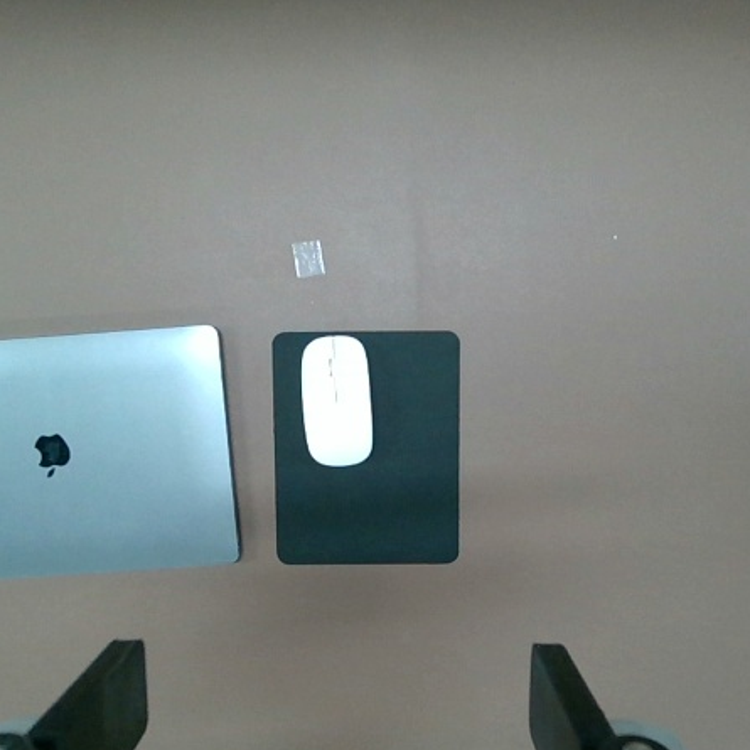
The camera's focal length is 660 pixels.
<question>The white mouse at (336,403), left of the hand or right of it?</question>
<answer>Left, I think.</answer>
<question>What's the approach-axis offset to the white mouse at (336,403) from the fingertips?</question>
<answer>Around 16 in forward.</answer>
